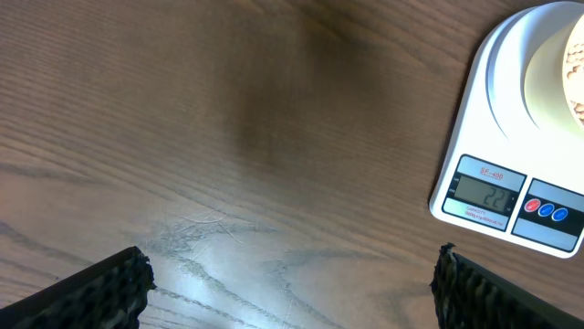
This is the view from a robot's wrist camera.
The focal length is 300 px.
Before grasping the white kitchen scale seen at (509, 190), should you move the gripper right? Yep.
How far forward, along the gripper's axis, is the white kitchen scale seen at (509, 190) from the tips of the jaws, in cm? That'd be 15.8 cm.
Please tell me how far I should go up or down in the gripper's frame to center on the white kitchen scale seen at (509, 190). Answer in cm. It's 6.6 cm down.
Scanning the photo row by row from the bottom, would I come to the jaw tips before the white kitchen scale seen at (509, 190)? Yep.
